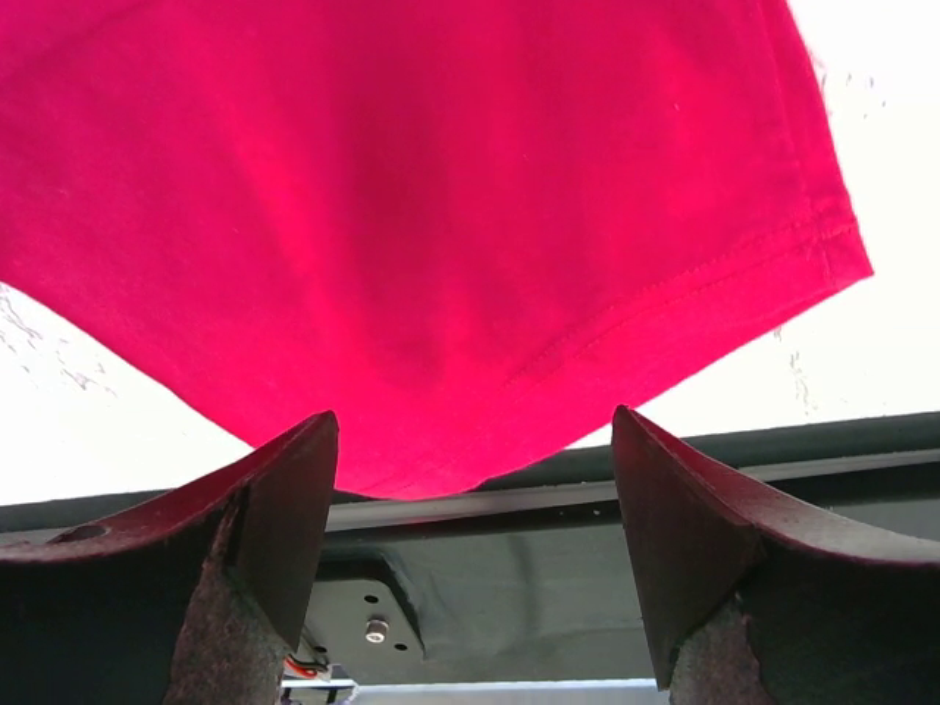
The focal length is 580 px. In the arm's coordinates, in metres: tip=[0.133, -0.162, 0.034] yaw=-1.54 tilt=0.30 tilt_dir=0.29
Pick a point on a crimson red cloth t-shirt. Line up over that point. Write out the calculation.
Crimson red cloth t-shirt: at (464, 226)
Where the gripper would land: (479, 364)
Offset right in the image ≈ -0.004 m
Offset up in the image ≈ 0.043 m
Image right, in the arm's axes = (cos(yaw), sin(yaw)) = (cos(-1.54), sin(-1.54)) = (0.031, -1.000)
Image up, in the arm's axes = (-sin(yaw), cos(yaw)) = (1.000, 0.031)
Move = offset right * image right + offset up * image up = -0.004 * (0.031, -1.000) + 0.043 * (1.000, 0.031) = (0.043, 0.005) m
New position = tip + move = (0.133, -0.162) + (0.043, 0.005) = (0.176, -0.157) m
Length of the move = sqrt(0.043^2 + 0.005^2) = 0.043 m
Lined up before moving (within 0.02 m)? 0.043 >= 0.02, so no
